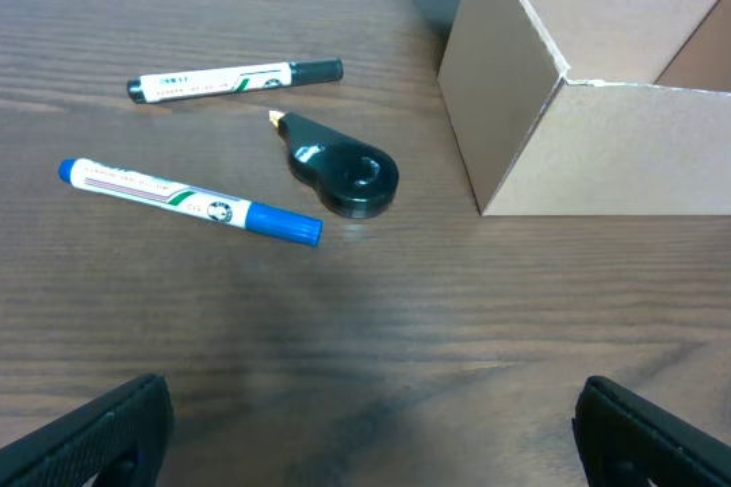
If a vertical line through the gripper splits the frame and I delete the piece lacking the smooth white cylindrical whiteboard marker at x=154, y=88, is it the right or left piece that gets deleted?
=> Right
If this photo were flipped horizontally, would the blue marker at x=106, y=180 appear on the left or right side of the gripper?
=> Right
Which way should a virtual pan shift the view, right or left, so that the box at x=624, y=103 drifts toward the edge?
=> Left
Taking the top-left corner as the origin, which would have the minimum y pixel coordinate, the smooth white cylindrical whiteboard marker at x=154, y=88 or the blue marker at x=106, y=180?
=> The smooth white cylindrical whiteboard marker
